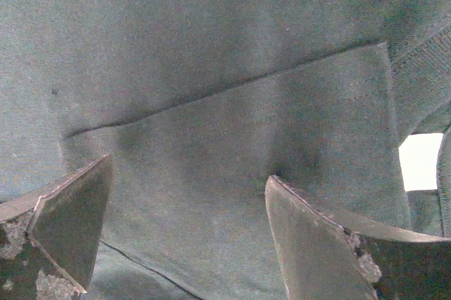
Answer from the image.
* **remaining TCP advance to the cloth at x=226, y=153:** 1.2 centimeters
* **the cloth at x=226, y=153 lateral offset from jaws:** right: 2.2 centimeters
